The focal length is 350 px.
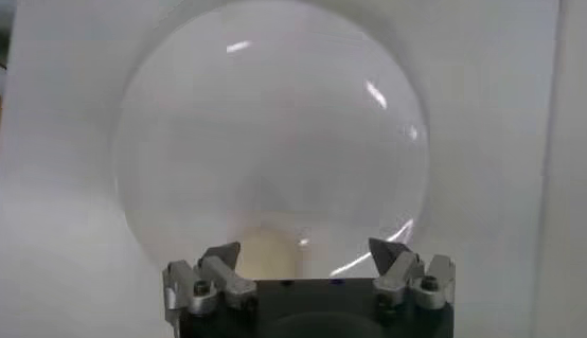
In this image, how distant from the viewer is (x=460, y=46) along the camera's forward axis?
16.03 inches

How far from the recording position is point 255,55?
362 millimetres

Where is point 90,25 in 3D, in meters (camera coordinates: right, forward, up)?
(-0.205, 0.353, 0.144)

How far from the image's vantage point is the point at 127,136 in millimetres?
333

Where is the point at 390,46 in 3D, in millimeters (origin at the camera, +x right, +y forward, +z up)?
(110, 396, 139)

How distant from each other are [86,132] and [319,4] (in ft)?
0.917

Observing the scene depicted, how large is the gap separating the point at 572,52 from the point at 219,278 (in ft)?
1.593

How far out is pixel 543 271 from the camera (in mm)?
412

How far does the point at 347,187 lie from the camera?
1.246ft

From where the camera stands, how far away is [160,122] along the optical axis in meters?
0.344

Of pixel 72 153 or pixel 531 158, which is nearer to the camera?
pixel 72 153

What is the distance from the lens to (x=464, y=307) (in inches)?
15.81

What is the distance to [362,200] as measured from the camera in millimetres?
381

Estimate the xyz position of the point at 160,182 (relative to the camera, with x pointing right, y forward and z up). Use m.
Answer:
(-0.131, 0.346, -0.014)

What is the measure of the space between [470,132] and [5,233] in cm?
50.4

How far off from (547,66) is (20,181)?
23.62 inches

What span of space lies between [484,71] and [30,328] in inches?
22.04

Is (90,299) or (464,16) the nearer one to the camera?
(90,299)

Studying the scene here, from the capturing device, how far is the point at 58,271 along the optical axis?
34.3 centimetres

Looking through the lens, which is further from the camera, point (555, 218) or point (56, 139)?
point (555, 218)

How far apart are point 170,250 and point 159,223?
1.16 inches
